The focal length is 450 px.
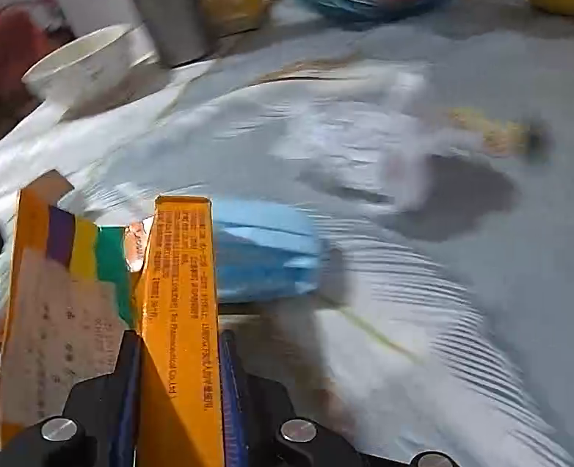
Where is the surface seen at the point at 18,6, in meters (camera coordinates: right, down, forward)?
(-1.682, -1.535, 2.315)

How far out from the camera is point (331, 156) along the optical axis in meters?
0.231

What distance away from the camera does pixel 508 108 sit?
0.252 metres

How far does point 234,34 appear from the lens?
1.553 ft

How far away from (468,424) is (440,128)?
4.78 inches

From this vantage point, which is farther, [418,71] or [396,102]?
[418,71]

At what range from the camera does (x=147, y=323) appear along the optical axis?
0.114 m

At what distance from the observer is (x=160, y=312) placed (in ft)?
0.388

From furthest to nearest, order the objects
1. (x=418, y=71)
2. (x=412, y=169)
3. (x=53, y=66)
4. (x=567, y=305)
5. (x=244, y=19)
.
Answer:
1. (x=244, y=19)
2. (x=53, y=66)
3. (x=418, y=71)
4. (x=412, y=169)
5. (x=567, y=305)

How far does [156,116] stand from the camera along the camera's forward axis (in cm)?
35.3

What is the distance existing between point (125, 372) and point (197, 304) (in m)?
0.034

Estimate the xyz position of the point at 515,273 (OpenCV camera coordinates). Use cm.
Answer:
(9.6, 1.6, 16.9)

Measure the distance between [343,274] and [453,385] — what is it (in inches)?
2.68

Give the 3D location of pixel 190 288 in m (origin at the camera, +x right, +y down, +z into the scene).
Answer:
(-0.028, 0.016, 0.128)

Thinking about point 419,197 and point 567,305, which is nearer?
point 567,305

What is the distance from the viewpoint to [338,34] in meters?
0.401

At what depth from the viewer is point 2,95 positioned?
4.721ft

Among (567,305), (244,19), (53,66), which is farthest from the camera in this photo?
(244,19)

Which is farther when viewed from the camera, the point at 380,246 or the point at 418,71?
the point at 418,71

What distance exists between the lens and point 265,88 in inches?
12.54

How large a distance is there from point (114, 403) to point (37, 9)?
3.089m

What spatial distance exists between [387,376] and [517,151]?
14.7 cm

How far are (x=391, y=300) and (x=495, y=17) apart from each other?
334 mm
